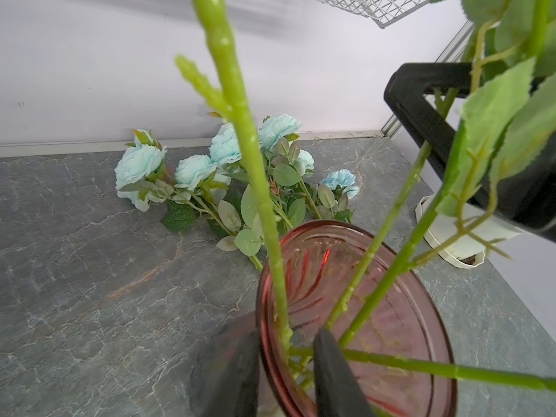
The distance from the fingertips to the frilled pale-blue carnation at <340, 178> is 35cm.
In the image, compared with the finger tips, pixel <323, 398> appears lower.
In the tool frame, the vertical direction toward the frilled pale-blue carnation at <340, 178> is down.
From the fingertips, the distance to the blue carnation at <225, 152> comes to 30cm.
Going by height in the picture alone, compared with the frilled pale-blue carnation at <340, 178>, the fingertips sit lower.
